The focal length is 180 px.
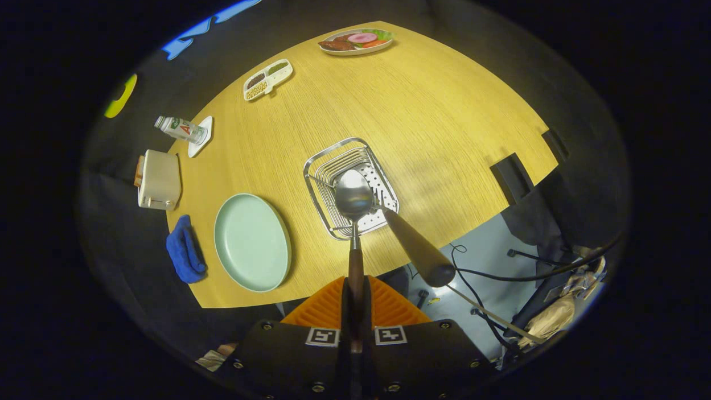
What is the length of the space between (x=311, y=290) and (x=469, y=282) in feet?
3.609

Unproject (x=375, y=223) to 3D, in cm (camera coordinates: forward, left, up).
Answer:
(26.1, -2.9, -3.8)

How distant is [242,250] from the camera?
30.6cm

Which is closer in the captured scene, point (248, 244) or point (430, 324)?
point (430, 324)

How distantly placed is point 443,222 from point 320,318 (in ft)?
0.699

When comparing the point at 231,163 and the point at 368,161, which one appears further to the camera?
the point at 231,163

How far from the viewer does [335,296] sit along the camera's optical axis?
10.6 cm

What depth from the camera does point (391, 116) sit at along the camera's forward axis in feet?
0.900

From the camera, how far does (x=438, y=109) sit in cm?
25.6

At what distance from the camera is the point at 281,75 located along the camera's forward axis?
338 millimetres

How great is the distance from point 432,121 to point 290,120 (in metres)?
0.268

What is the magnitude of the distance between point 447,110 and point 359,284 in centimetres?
32.3

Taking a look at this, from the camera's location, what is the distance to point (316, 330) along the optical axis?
2.44 inches

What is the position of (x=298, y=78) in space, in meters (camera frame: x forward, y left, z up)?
(0.335, 0.142, 0.341)

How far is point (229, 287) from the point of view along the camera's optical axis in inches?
12.21

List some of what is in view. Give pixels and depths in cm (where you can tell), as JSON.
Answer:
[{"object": "blue cloth", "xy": [185, 250]}, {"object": "fork", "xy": [415, 245]}, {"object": "pale green plate", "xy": [251, 242], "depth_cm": 30.4}, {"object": "divided snack tray", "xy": [267, 79], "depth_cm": 34.6}, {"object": "wire cutlery holder", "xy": [320, 170]}, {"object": "bottle", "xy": [180, 130]}]

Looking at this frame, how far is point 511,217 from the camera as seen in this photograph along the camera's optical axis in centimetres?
78.4

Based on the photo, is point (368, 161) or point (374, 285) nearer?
point (374, 285)
